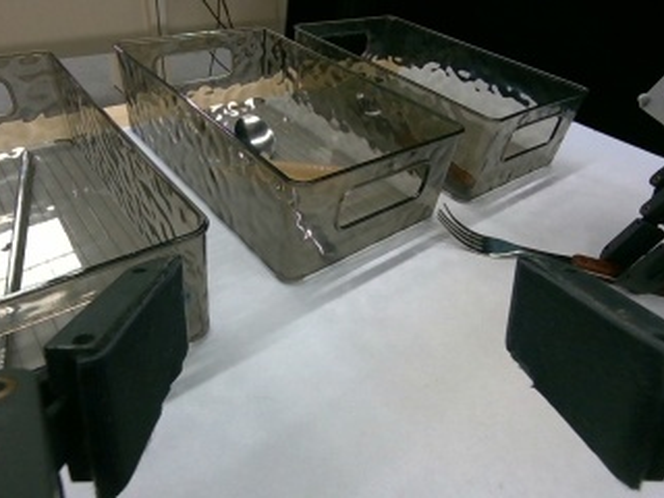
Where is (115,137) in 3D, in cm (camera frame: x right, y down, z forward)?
(-13.5, -6.9, 27.4)

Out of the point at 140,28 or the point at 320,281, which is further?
the point at 140,28

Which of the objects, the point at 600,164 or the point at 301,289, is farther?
the point at 600,164

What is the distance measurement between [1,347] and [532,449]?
26.9cm

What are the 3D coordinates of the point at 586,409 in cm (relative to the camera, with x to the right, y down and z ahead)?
(4.3, 2.7, 7.7)

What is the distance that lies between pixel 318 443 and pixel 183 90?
365 millimetres

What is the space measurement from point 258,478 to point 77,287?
0.111 meters

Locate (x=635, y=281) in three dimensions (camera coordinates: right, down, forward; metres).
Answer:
(0.206, 0.022, 0.313)

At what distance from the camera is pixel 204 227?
0.201m

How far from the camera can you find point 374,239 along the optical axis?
32.3cm

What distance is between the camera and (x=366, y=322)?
10.70 inches

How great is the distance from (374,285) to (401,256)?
3.9 centimetres

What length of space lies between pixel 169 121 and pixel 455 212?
9.42 inches

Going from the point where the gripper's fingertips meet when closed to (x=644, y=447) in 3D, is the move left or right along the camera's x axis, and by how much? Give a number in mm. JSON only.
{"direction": "right", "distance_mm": 41}

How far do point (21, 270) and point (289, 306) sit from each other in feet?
0.535

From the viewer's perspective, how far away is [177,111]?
1.053ft

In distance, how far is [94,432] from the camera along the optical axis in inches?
2.57

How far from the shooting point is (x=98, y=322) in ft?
0.231

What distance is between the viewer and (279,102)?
490 millimetres

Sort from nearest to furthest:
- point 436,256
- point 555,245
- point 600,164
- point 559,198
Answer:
point 436,256 < point 555,245 < point 559,198 < point 600,164

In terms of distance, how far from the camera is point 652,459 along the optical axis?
67mm

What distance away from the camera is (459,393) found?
0.242 meters

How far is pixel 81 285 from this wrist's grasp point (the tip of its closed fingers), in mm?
118

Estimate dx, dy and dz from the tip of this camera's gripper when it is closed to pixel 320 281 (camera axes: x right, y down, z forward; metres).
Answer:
(-0.012, 0.013, 0.180)

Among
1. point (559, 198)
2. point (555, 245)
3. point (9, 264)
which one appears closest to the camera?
point (9, 264)

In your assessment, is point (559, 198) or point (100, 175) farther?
point (559, 198)

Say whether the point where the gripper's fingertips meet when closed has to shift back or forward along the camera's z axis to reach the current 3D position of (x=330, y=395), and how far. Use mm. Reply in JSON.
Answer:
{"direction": "forward", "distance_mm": 117}
